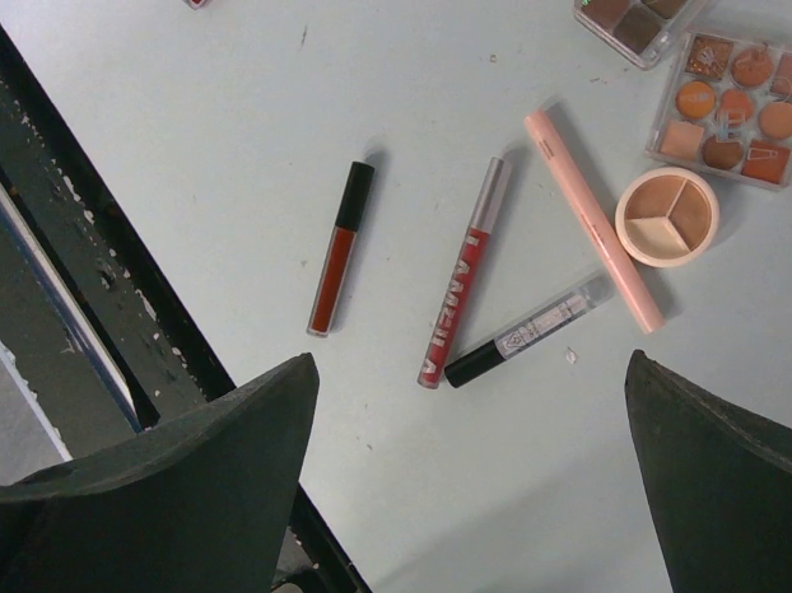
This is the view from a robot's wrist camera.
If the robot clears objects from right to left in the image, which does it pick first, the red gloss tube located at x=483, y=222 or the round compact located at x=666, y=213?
the round compact

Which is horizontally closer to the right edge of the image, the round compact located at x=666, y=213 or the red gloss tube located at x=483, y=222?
the round compact

